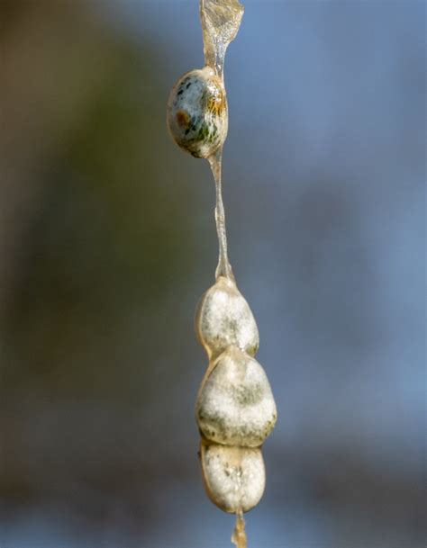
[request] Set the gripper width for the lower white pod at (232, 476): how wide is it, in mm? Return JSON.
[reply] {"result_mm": 8}
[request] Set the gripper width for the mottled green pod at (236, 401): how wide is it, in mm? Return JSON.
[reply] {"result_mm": 10}
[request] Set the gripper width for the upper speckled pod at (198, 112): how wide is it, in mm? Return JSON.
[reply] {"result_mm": 8}
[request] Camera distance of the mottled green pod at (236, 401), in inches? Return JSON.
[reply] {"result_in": 6.7}
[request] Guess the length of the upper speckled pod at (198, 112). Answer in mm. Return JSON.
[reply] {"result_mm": 12}
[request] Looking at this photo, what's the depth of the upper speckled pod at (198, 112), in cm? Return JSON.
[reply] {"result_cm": 17.8}
